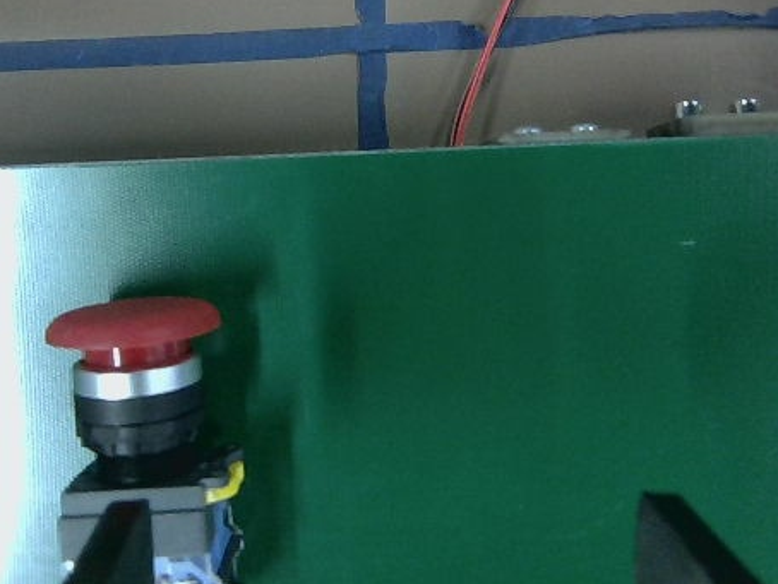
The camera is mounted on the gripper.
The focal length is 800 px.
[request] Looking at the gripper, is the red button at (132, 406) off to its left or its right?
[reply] left
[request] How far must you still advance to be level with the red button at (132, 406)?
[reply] roughly 0.025 m
